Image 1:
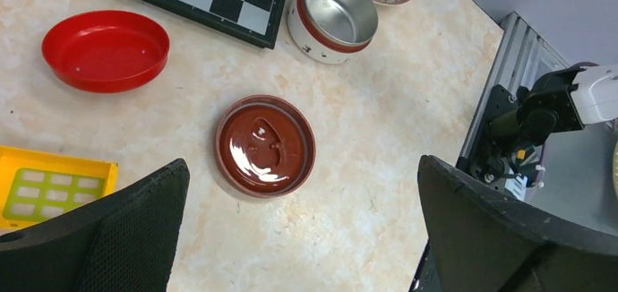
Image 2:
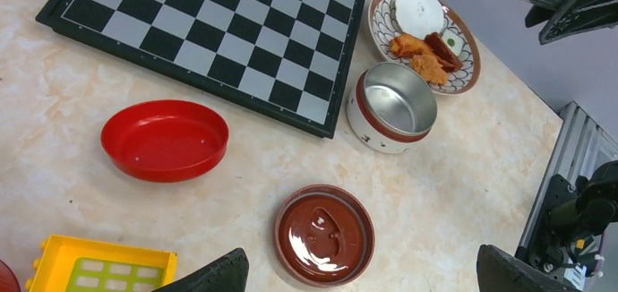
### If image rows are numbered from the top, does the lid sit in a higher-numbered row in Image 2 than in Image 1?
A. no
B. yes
B.

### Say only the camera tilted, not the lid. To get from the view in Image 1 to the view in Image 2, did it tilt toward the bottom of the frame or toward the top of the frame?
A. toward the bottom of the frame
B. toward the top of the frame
B.

